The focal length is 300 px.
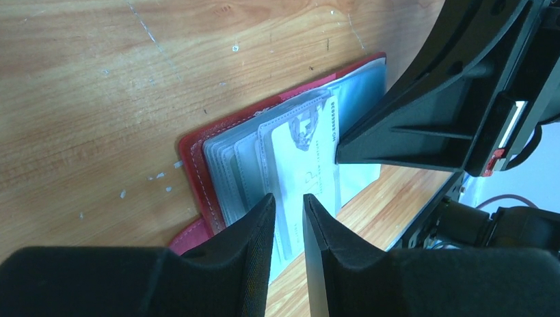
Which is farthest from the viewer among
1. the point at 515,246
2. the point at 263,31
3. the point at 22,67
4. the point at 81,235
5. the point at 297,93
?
the point at 515,246

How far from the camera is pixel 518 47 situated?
148mm

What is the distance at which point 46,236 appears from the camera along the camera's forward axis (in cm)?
10.0

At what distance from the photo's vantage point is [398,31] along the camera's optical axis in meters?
0.221

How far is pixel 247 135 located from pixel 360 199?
0.156 meters

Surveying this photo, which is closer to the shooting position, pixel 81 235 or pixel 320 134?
pixel 81 235

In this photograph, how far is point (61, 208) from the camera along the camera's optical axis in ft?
0.332

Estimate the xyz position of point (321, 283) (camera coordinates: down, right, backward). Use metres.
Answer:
(0.030, 0.010, -0.069)

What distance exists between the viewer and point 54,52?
8.9 centimetres

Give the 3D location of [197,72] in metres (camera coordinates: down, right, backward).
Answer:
(-0.035, -0.034, -0.121)

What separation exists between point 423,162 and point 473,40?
0.074m

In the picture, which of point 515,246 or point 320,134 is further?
point 515,246

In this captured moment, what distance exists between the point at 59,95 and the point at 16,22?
0.067 ft

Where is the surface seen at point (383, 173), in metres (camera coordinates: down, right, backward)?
(0.014, 0.097, -0.274)

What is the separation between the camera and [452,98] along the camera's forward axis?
0.568 ft

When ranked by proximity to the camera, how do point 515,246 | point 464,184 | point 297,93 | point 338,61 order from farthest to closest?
point 464,184 → point 515,246 → point 338,61 → point 297,93

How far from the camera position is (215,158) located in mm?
129

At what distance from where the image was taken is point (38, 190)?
95mm

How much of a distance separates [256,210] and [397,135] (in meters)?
0.111

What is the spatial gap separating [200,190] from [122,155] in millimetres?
37

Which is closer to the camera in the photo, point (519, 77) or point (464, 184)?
point (519, 77)

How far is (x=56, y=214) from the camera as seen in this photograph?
10.1 centimetres
